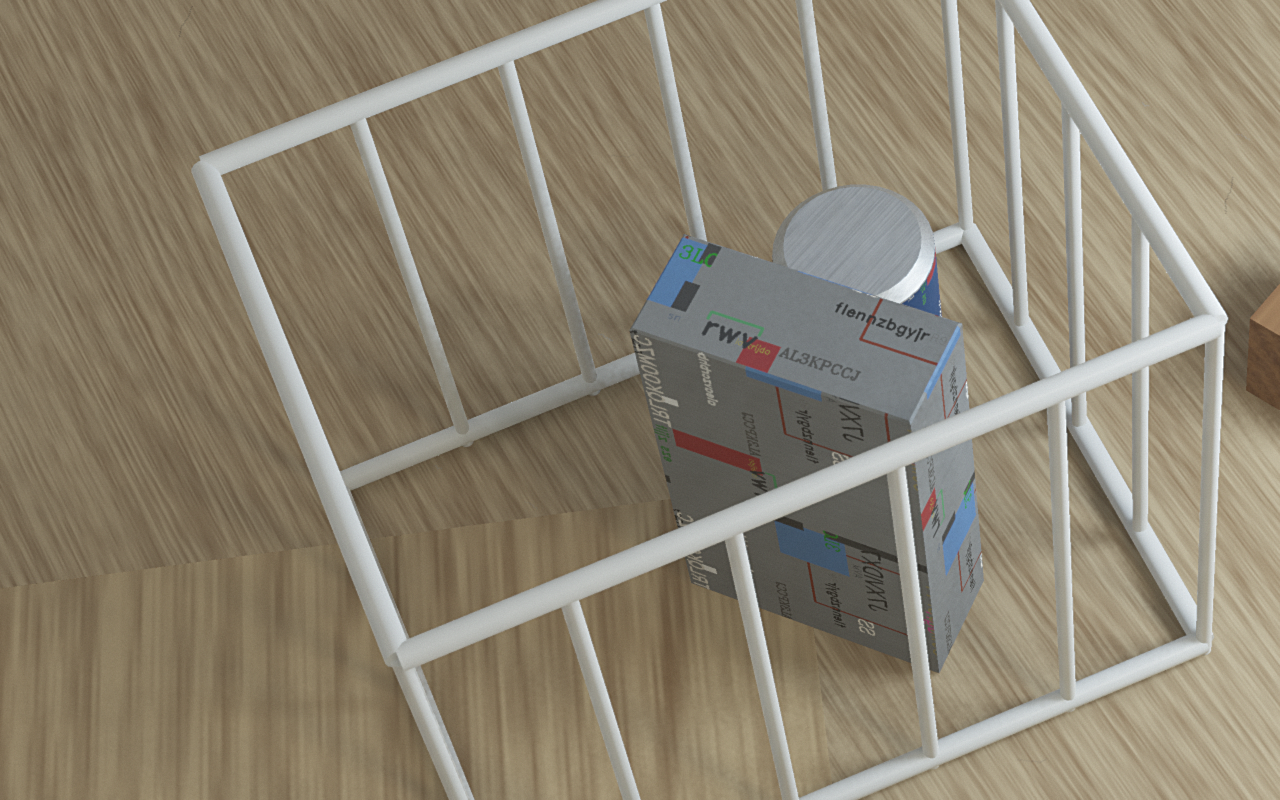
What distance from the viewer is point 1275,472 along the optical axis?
3.597ft

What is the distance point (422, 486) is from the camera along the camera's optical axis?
114.1cm

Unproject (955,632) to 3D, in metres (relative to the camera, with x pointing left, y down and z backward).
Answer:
(-0.109, 0.080, -1.073)

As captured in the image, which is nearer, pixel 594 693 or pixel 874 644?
pixel 594 693

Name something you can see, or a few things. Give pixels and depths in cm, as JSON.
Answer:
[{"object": "box", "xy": [796, 408], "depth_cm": 96.1}]

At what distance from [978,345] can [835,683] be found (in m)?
0.147

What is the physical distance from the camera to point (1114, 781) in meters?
1.041

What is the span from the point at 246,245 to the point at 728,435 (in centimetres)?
16.5

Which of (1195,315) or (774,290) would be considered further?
(774,290)

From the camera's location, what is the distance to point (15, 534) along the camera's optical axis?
1.154 m

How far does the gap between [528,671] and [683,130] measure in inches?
7.83

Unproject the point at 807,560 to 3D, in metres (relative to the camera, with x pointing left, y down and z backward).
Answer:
(-0.056, 0.054, -1.045)

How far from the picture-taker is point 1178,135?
1.181 m

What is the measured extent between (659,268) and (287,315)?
0.473 feet

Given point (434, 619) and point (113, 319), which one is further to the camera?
point (113, 319)

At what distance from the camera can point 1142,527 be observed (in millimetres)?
1078

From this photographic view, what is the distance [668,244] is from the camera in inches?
46.67

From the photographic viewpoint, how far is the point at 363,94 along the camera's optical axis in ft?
3.219
